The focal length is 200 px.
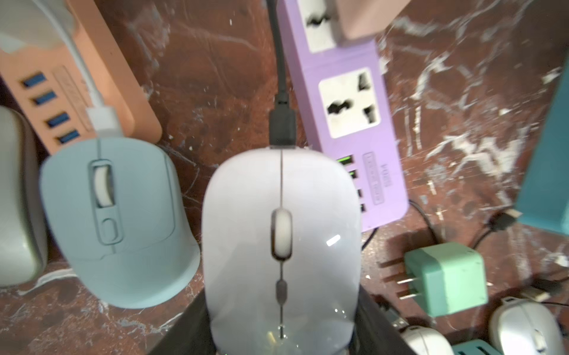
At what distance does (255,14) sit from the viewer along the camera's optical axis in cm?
14.4

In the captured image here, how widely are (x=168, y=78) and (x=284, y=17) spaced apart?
88mm

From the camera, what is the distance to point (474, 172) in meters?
0.172

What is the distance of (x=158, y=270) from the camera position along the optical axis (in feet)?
0.366

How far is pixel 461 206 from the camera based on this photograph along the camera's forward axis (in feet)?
0.569

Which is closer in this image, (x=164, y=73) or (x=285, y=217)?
(x=285, y=217)

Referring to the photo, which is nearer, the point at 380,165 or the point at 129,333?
the point at 380,165

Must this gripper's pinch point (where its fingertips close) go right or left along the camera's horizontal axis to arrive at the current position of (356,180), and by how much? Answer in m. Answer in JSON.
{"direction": "right", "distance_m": 0.048}

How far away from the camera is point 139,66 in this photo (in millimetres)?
139

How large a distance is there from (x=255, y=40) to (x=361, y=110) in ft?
0.295

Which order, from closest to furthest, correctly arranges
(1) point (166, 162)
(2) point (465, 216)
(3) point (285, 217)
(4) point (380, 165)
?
(3) point (285, 217) → (1) point (166, 162) → (4) point (380, 165) → (2) point (465, 216)

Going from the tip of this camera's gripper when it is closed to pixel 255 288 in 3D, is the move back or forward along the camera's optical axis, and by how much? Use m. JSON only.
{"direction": "back", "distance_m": 0.029}

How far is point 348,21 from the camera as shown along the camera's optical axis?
102mm

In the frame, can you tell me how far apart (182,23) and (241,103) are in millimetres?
64

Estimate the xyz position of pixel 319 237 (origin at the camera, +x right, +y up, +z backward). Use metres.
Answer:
(0.012, -0.018, -0.064)

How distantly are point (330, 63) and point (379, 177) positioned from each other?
7.5cm

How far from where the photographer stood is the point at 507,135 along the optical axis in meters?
0.172

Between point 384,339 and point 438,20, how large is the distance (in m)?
0.210

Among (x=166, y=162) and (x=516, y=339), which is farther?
(x=516, y=339)

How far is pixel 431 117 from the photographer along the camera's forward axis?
16.4 centimetres

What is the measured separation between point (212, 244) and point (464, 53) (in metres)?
0.226

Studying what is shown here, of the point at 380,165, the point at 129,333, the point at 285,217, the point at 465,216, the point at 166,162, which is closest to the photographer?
the point at 285,217

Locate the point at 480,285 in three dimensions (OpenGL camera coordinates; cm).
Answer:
(14.7, -7.6, -14.8)

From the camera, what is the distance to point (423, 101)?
6.37 inches

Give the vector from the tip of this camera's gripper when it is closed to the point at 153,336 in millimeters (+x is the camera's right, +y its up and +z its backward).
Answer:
(-102, -68, -61)

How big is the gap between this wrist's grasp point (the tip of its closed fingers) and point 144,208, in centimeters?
7.9

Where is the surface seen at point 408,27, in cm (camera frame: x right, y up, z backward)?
(9.8, 10.9, -15.6)
